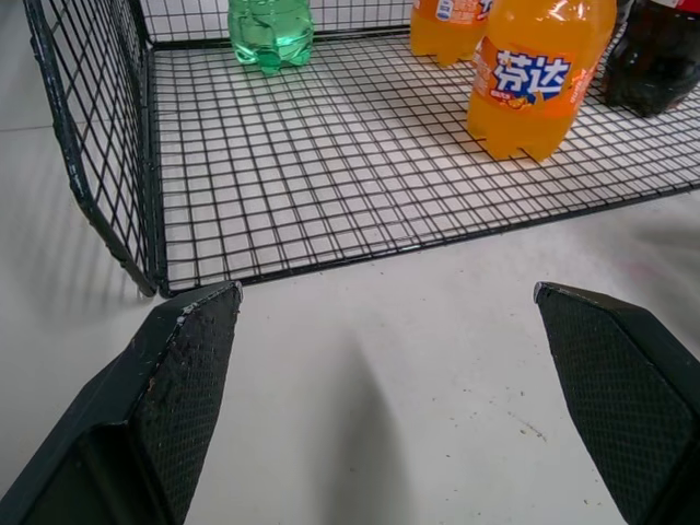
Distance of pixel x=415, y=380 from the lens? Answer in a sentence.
From where the picture was taken, pixel x=415, y=380 is about 15.9 cm away.
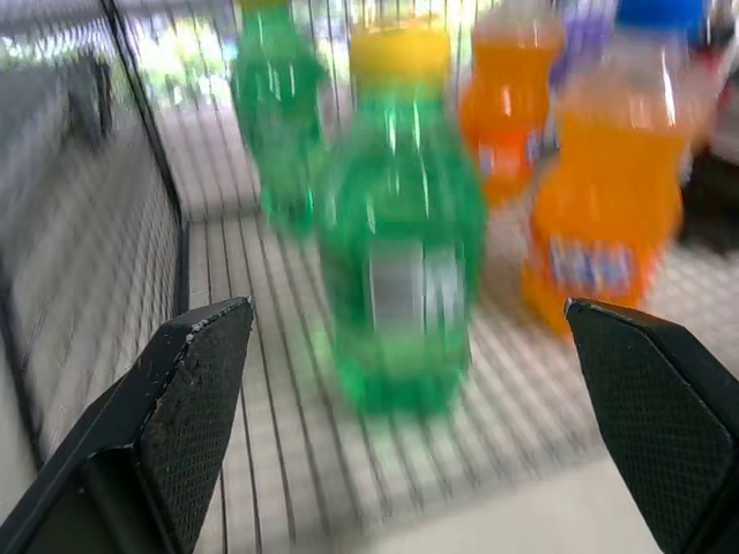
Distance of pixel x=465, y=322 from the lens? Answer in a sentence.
From where the picture was taken, pixel x=465, y=322 is about 18.0 cm away.
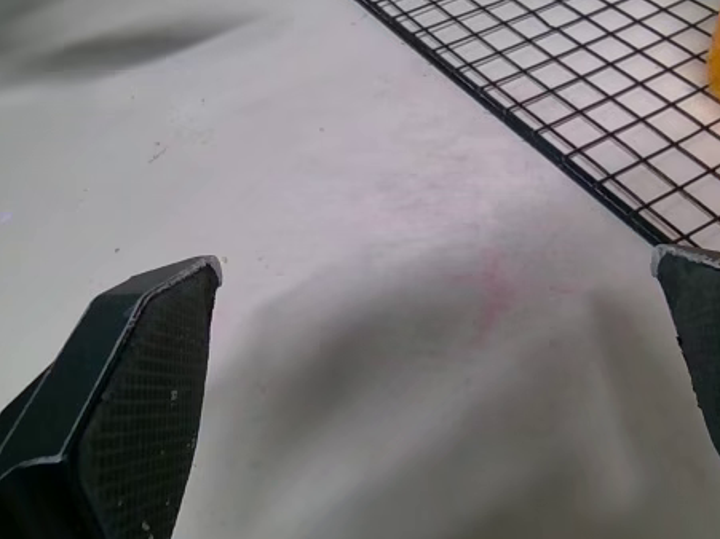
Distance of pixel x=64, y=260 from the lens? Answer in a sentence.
From where the picture was taken, pixel x=64, y=260 is about 16.4 cm away.
